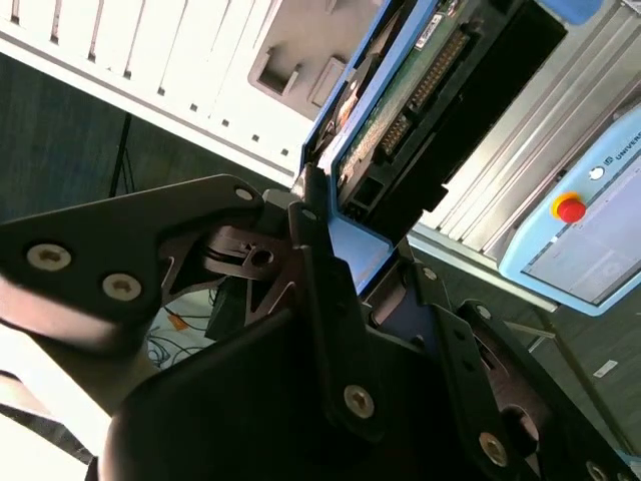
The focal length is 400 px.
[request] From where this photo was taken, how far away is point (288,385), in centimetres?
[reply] About 7.1 centimetres from the camera.
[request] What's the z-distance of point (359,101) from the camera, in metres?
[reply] 0.165 metres or so.
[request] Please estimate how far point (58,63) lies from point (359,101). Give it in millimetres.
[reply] Around 440 millimetres, point to point.
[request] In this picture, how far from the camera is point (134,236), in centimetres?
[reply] It's about 8.2 centimetres away.
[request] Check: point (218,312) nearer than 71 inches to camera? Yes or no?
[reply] yes
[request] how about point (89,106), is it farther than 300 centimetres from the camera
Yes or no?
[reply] no
